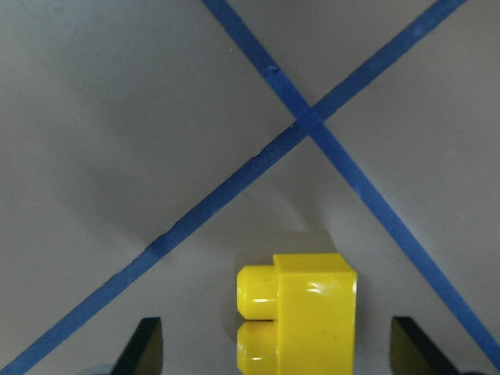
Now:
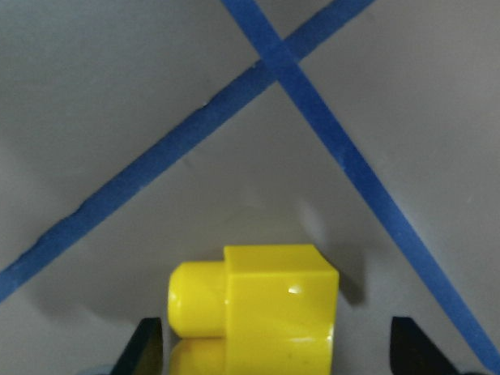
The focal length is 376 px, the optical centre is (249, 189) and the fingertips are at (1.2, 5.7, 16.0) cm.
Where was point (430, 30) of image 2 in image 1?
[424, 92]
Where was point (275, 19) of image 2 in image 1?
[306, 93]
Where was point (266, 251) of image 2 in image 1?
[304, 258]
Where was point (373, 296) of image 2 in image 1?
[387, 292]
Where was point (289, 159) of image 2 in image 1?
[319, 190]
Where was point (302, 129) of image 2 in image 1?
[328, 168]
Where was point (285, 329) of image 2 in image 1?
[319, 314]
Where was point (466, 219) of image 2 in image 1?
[461, 234]
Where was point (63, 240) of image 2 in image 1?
[161, 249]
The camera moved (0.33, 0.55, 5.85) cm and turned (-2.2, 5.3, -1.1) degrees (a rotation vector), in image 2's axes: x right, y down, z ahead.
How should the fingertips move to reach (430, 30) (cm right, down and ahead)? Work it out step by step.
Same point in image 1: (424, 92)
Lens distortion: small
Corrected for the turn = (424, 92) rotated by (2.2, -5.3, 1.1) degrees = (387, 83)
Parallax in y = 83 - 30 = 53 px
Pixels from centre = 83 - 189 = -106 px
Depth = (focal length × move down - pixels from centre × move ahead) / parallax = (376 × 0.55 - (-106) × 5.85) / 53 = (206.8 - (-620.1)) / 53 = 826.9 / 53 = 15.6 cm
Right of the camera = (x - centre x) × depth / focal length = (430 - 249) × 15.6 / 376 = 7.5 cm
Down from the camera = (y - centre y) × depth / focal length = (30 - 189) × 15.6 / 376 = -6.6 cm
From the fingertips = (right, down, depth) - fingertips = (7.5, -6.6, 15.6) - (1.2, 5.7, 16.0) = (6.3, -12.3, -0.4) cm
Is that point where the fingertips would close? no
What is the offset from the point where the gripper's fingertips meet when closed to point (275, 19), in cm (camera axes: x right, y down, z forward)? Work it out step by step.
Same point in image 1: (306, 93)
Lens distortion: small
Corrected for the turn = (306, 93) rotated by (2.2, -5.3, 1.1) degrees = (273, 79)
Parallax in y = 79 - 19 = 60 px
Pixels from centre = 79 - 189 = -110 px
Depth = (focal length × move down - pixels from centre × move ahead) / parallax = (376 × 0.55 - (-110) × 5.85) / 60 = (206.8 - (-643.5)) / 60 = 850.3 / 60 = 14.2 cm
Right of the camera = (x - centre x) × depth / focal length = (275 - 249) × 14.2 / 376 = 1.0 cm
Down from the camera = (y - centre y) × depth / focal length = (19 - 189) × 14.2 / 376 = -6.4 cm
From the fingertips = (right, down, depth) - fingertips = (1.0, -6.4, 14.2) - (1.2, 5.7, 16.0) = (-0.2, -12.1, -1.8) cm
Is that point where the fingertips would close? no
